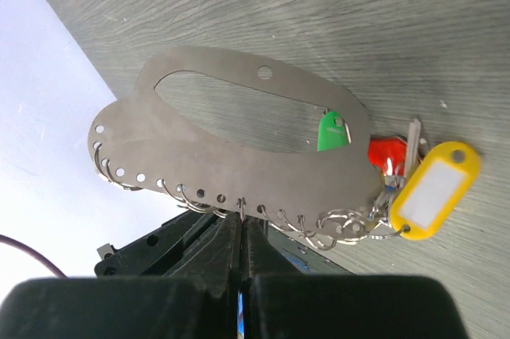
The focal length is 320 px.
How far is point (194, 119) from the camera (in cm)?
37.2
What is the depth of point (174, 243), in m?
0.194
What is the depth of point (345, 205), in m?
0.153
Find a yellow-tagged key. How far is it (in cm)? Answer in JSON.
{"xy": [439, 183], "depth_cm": 13.9}
